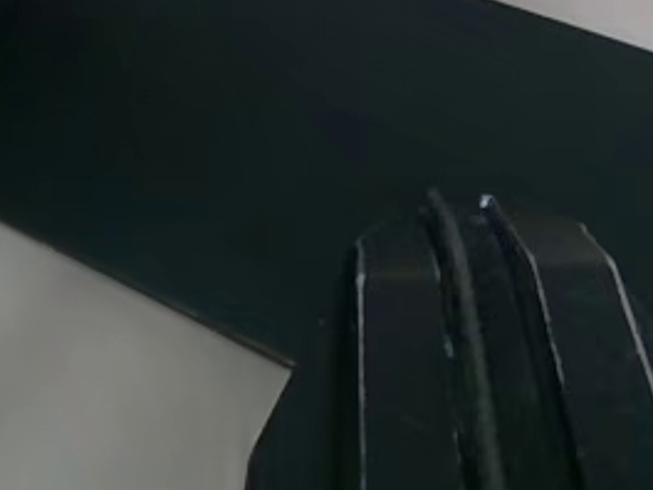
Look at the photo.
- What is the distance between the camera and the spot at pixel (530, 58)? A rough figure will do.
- 12 centimeters
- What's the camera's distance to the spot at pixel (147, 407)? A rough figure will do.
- 10 centimeters
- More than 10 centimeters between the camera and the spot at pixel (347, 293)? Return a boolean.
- false
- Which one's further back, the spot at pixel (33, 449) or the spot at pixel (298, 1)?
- the spot at pixel (298, 1)
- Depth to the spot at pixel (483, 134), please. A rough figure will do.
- 11 centimeters
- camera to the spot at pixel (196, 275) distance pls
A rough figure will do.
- 11 centimeters
